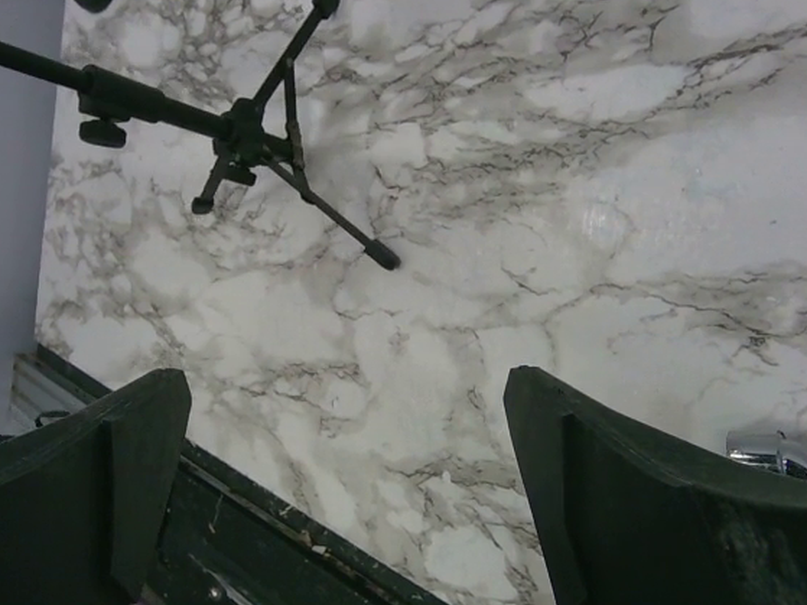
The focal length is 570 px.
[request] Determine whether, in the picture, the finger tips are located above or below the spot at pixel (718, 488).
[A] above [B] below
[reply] [A]
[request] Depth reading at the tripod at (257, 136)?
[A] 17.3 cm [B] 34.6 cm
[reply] [B]
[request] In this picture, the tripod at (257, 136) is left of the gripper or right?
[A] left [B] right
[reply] [A]
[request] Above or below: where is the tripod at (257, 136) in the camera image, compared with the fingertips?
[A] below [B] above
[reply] [B]
